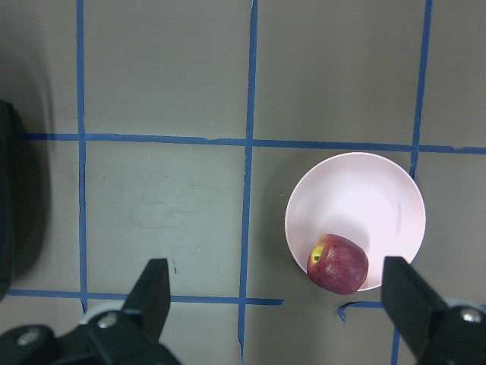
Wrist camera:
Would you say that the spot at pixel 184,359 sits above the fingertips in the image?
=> no
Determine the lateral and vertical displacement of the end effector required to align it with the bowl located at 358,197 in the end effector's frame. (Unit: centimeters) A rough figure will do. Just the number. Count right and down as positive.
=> 14, 6
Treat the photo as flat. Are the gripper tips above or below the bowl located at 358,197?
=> below
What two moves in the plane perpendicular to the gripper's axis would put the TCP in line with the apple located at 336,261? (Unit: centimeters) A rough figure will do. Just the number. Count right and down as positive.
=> 9, 12
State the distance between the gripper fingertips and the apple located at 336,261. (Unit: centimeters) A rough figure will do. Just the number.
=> 32
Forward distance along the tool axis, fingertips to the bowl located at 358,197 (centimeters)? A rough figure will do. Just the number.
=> 35
